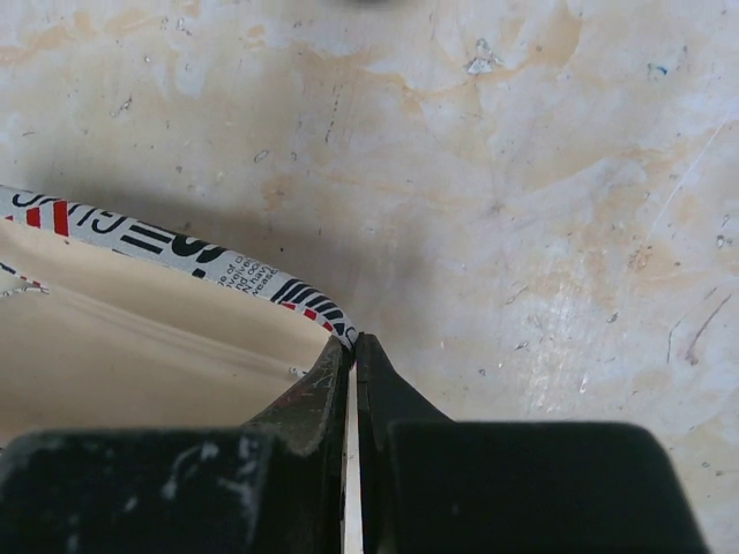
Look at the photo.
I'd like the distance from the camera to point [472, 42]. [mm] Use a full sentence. The estimated depth of point [472, 42] from the camera is 156 mm.
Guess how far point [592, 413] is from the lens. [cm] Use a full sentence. The distance between the lens and point [592, 413] is 16.6 cm.
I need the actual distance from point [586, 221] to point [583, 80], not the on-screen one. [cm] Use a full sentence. The Euclidean distance from point [586, 221] to point [583, 80] measures 4.8 cm.
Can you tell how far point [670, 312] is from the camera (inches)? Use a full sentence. The distance from the camera to point [670, 312] is 6.2 in.
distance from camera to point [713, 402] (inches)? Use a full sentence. From the lens, point [713, 402] is about 6.3 in away.
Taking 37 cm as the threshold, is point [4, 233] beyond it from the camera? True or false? false
